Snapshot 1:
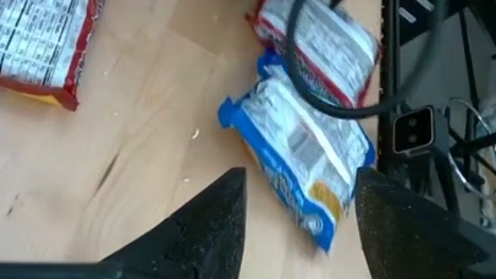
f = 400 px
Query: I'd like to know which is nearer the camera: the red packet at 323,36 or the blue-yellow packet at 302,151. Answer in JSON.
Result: {"estimate": "blue-yellow packet"}
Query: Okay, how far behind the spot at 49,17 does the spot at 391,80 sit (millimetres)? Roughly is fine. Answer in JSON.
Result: {"estimate_mm": 222}
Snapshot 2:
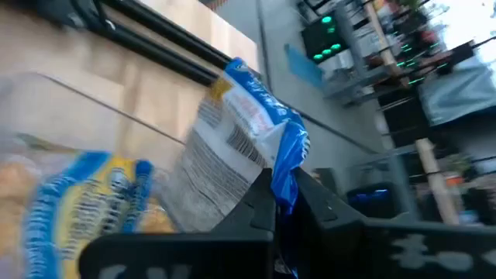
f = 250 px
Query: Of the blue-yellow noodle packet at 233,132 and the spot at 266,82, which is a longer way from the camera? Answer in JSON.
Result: {"estimate": "spot at 266,82"}
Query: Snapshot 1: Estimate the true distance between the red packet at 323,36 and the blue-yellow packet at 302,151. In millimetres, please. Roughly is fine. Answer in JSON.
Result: {"estimate_mm": 120}
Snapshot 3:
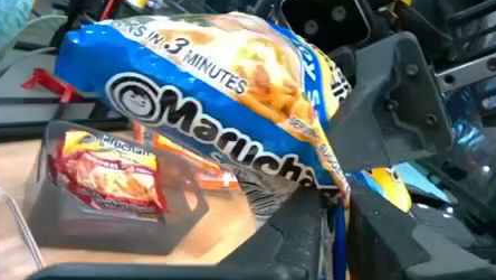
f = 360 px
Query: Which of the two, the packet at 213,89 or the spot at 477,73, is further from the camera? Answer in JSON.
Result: {"estimate": "spot at 477,73"}
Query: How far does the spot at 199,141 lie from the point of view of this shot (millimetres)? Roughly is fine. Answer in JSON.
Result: {"estimate_mm": 97}
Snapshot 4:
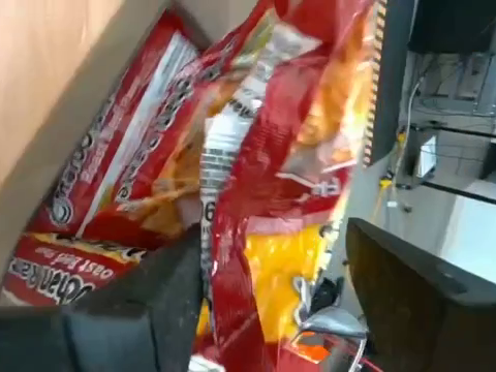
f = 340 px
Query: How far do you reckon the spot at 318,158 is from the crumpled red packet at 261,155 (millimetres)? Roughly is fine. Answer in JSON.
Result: {"estimate_mm": 16}
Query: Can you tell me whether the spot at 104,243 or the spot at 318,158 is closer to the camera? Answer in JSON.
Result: {"estimate": "spot at 318,158"}
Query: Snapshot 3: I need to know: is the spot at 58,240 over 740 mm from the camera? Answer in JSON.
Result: {"estimate": false}
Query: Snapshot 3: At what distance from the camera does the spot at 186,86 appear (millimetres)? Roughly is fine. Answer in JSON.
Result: {"estimate_mm": 91}
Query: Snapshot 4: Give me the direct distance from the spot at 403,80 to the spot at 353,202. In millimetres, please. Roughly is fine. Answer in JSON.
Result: {"estimate_mm": 971}
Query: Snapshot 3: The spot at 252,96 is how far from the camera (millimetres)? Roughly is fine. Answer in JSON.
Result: {"estimate_mm": 95}
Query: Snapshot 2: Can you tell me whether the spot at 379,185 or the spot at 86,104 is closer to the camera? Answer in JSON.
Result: {"estimate": "spot at 86,104"}
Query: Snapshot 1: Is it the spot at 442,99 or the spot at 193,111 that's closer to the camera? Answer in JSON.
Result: {"estimate": "spot at 193,111"}
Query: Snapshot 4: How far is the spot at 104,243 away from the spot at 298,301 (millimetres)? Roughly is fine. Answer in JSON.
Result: {"estimate_mm": 81}
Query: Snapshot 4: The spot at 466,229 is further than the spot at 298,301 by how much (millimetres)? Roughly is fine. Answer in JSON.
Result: {"estimate_mm": 3676}
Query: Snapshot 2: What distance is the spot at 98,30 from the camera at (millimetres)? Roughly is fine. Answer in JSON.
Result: {"estimate_mm": 298}
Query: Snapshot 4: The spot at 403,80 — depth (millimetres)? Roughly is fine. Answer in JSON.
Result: {"estimate_mm": 2454}
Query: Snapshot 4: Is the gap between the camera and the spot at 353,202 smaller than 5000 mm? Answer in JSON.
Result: {"estimate": true}
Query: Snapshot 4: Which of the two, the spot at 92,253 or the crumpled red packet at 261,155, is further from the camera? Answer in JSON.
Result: {"estimate": "spot at 92,253"}
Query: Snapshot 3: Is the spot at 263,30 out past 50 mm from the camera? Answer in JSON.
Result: {"estimate": true}
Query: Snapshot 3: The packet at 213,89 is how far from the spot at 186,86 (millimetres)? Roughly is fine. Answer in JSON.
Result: {"estimate_mm": 7}
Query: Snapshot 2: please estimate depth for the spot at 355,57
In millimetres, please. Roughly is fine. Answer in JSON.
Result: {"estimate_mm": 3289}
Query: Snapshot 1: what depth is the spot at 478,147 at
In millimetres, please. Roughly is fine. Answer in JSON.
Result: {"estimate_mm": 1814}
